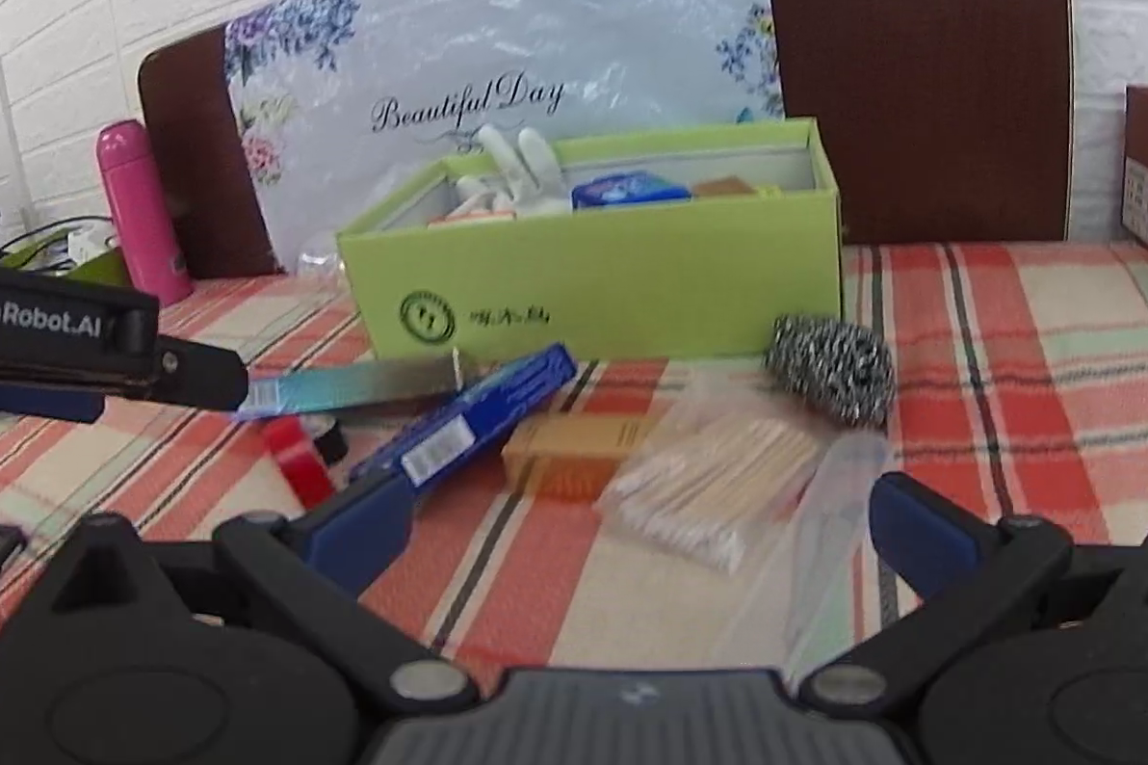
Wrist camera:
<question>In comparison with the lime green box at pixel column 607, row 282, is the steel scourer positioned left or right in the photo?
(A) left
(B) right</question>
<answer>(B)</answer>
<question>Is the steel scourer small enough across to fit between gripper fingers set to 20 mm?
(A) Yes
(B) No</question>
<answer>(B)</answer>
